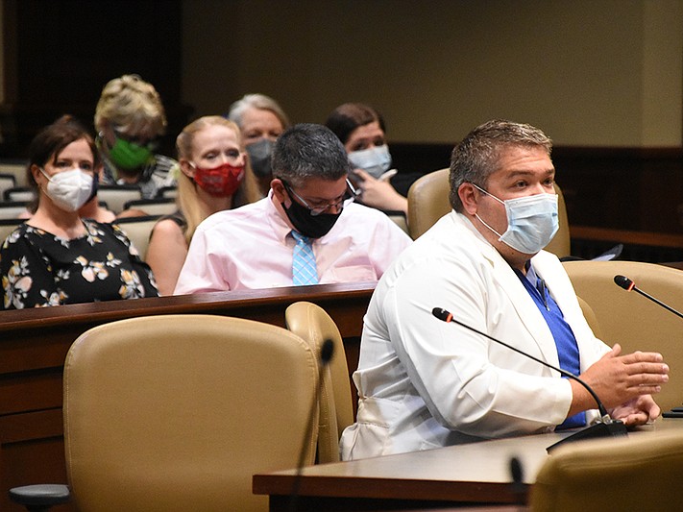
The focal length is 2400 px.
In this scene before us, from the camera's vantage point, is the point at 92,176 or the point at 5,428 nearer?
the point at 5,428

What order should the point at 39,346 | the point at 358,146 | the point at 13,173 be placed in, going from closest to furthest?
the point at 39,346
the point at 358,146
the point at 13,173

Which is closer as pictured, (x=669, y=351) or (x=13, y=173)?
(x=669, y=351)

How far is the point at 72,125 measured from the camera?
8.15 metres

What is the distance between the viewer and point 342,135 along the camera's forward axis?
31.8ft

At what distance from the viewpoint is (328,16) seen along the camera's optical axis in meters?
17.7

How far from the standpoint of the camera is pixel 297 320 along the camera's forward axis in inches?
196

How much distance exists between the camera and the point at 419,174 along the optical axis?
10717 mm

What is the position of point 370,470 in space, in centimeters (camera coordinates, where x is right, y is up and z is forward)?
(5, -34, 379)

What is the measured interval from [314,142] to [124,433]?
269cm

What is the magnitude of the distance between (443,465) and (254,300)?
7.41ft

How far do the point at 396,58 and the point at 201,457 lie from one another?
41.2ft

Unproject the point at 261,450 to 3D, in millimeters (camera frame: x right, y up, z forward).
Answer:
(-157, -381, 4723)

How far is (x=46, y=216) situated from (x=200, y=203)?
39.7 inches

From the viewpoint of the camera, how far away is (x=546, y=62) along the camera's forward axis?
15.2 meters

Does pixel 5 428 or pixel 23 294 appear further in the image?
pixel 23 294

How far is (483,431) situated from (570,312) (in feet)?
2.24

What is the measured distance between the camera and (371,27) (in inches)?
681

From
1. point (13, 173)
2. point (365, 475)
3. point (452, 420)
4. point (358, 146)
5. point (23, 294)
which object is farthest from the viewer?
point (13, 173)

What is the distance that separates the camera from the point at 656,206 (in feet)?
47.7

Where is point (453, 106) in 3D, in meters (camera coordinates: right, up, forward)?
(0.76, 1.02, 16.32)

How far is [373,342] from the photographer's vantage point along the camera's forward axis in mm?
4953

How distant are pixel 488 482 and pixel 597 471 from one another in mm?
715
